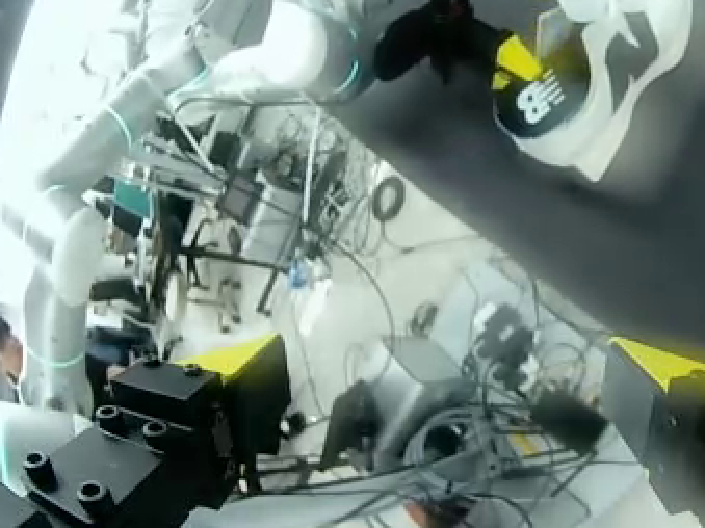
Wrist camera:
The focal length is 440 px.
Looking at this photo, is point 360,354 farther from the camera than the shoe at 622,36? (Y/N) Y
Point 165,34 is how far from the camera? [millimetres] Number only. 3735
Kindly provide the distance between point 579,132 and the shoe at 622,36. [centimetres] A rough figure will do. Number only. 10
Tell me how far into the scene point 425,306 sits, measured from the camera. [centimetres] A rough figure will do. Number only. 162
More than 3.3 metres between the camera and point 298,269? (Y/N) N
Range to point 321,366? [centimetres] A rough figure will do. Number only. 214
